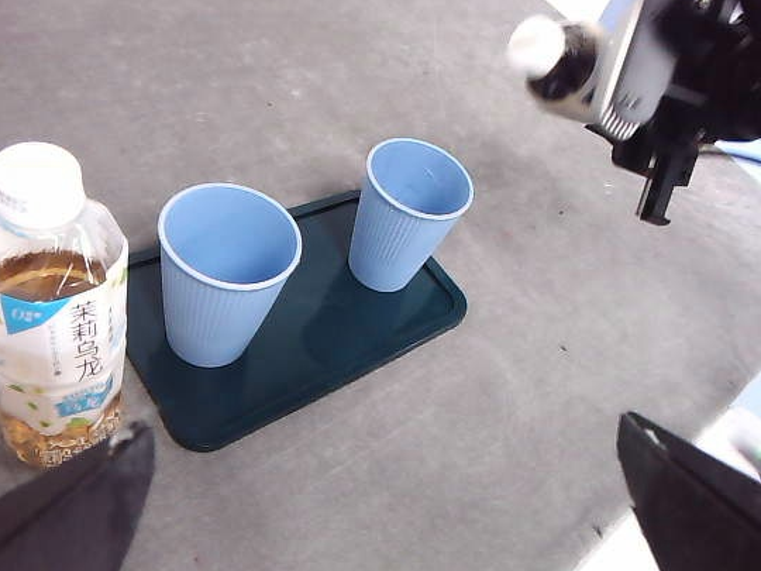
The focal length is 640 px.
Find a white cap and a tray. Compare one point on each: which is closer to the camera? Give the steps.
White cap: at (37, 181), depth ≈ 24.2 cm
Tray: at (329, 330), depth ≈ 51.0 cm
Depths: 24.2 < 51.0
Closer: white cap
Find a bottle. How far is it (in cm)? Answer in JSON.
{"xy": [44, 248], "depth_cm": 26.2}
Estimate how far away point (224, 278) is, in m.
0.463
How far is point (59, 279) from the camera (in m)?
0.270
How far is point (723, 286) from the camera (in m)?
0.732
